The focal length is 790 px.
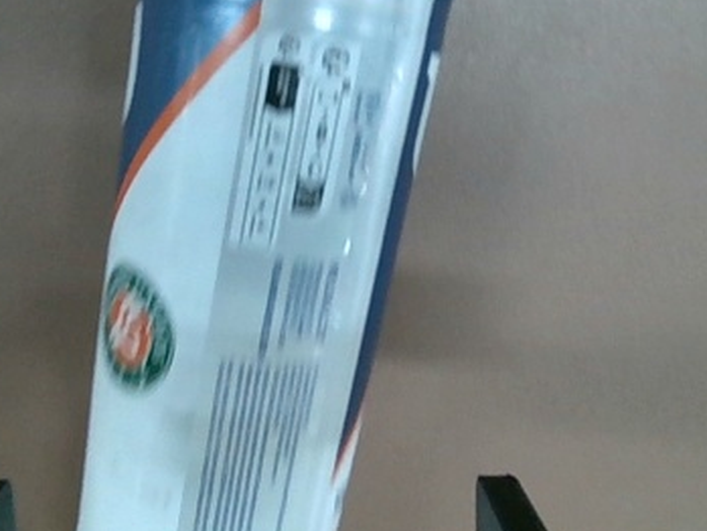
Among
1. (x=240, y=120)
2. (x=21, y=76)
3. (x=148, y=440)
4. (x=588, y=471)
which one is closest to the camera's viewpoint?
(x=240, y=120)

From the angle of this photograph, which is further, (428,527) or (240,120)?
(428,527)

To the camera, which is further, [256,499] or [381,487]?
[381,487]

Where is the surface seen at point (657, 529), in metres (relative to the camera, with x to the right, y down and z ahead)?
(0.102, 0.089, 0.279)

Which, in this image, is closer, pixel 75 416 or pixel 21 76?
pixel 21 76

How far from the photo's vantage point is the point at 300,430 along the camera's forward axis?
0.550 feet

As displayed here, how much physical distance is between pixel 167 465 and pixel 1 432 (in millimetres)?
119

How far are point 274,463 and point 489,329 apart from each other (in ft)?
0.34

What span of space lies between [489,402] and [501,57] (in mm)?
109

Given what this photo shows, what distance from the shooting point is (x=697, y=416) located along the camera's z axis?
0.27m

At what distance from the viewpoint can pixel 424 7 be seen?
15.2 centimetres

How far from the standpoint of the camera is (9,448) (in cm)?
25.6

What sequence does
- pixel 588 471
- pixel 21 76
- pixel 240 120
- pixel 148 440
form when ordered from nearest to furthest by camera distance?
1. pixel 240 120
2. pixel 148 440
3. pixel 21 76
4. pixel 588 471

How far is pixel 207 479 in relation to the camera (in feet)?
0.54

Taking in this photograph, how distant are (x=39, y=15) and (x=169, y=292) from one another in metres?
0.11

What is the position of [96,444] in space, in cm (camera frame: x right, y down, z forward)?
(-5.8, 4.0, 17.7)

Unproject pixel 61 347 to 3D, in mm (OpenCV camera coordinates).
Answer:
(-92, 26, 244)

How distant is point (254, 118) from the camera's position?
0.14 m

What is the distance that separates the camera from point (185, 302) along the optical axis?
154 millimetres

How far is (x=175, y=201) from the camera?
150mm

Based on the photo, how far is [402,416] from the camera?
0.26 metres

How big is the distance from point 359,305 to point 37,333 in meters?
0.13
